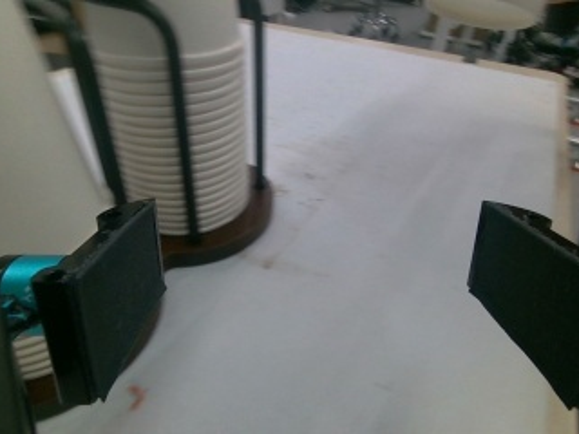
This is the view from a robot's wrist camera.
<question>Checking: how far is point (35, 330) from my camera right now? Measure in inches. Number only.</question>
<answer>2.8</answer>
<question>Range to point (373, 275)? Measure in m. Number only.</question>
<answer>0.219</answer>
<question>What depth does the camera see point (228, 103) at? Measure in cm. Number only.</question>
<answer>19.1</answer>
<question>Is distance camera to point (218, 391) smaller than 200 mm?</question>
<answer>Yes</answer>
